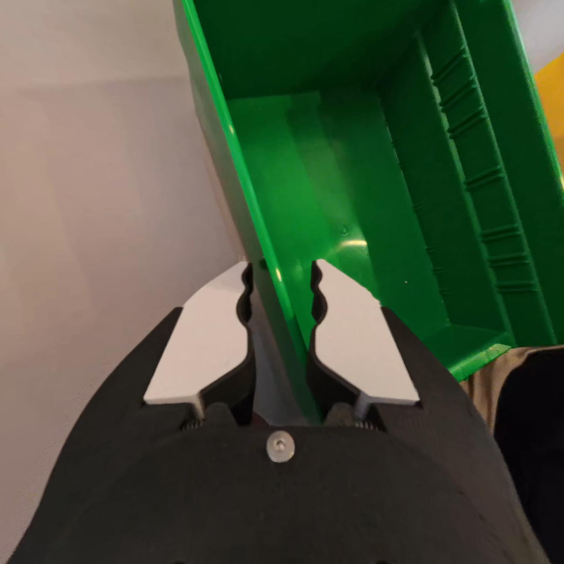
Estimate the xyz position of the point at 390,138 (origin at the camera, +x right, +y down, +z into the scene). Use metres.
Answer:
(0.111, -0.147, 0.243)

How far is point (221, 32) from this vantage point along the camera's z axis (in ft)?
0.472

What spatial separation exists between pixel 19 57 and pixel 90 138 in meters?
0.063

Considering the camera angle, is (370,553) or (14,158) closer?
(370,553)

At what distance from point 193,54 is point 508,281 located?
26.5cm

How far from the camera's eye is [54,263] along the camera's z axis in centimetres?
15.7

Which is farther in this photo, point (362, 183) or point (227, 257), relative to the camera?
point (362, 183)

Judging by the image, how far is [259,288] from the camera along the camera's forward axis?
0.552ft

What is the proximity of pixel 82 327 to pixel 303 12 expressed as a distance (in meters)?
0.249

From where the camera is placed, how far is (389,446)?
49mm

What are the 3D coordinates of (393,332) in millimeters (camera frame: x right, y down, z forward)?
(38, 17, 81)

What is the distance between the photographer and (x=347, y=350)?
2.94 inches

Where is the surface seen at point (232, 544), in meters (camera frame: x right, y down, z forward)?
(-0.008, 0.042, 0.038)

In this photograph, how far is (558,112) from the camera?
27.7cm

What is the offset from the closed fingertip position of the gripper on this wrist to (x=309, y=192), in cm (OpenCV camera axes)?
(2.5, -7.0, 7.0)

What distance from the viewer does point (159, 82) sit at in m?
0.184

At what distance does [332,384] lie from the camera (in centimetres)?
6.7

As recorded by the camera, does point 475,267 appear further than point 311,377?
Yes

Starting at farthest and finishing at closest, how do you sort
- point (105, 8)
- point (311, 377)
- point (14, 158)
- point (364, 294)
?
1. point (105, 8)
2. point (14, 158)
3. point (364, 294)
4. point (311, 377)

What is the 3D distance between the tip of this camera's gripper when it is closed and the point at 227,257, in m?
0.066

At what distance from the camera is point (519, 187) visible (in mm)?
172

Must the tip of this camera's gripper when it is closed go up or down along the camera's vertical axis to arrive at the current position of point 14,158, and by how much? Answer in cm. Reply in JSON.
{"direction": "up", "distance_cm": 7.0}

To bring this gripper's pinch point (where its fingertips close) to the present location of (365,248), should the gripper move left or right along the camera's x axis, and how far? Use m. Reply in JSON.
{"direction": "right", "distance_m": 0.079}

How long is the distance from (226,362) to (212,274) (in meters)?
0.126

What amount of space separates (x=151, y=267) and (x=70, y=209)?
6.3 centimetres

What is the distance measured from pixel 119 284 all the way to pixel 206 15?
171 mm

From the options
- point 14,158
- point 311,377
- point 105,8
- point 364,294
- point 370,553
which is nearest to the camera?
point 370,553
